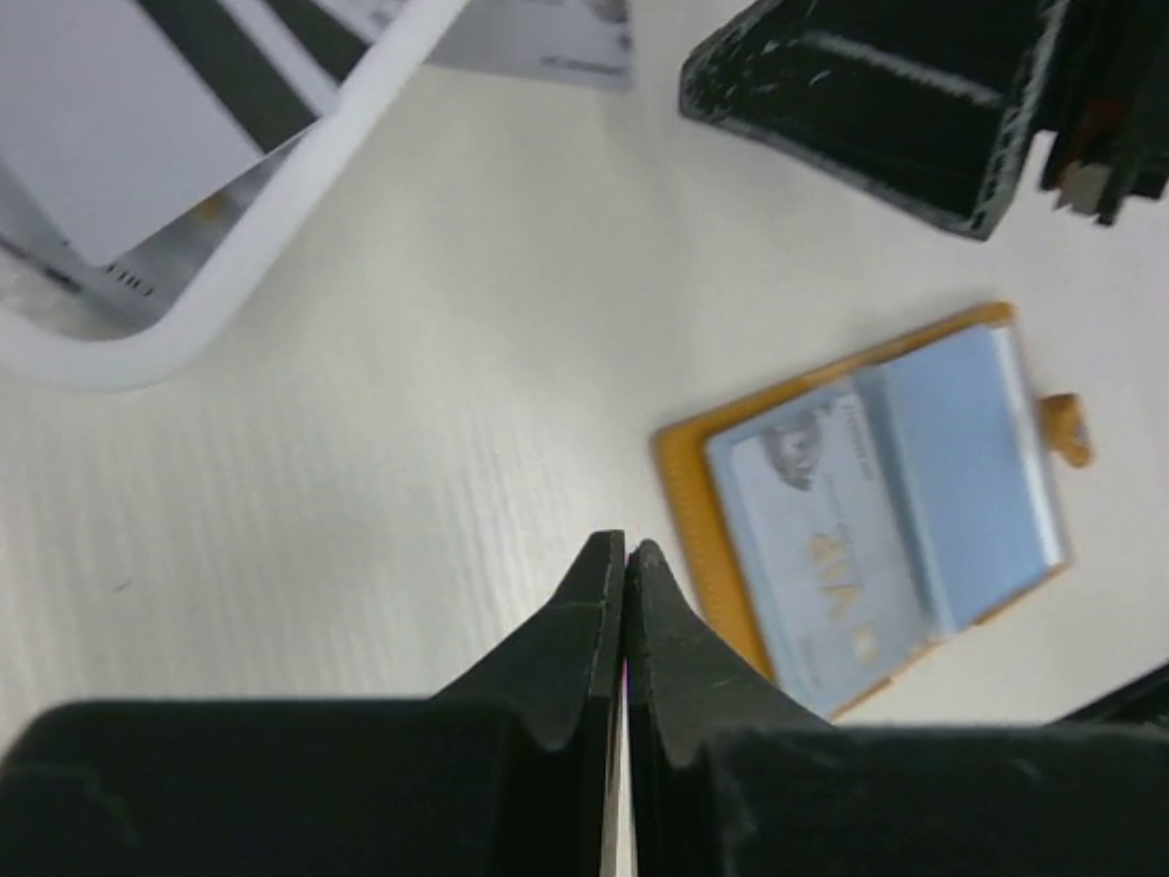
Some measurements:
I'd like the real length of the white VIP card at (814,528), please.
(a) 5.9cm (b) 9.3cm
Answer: b
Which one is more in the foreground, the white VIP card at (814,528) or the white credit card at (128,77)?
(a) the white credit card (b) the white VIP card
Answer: a
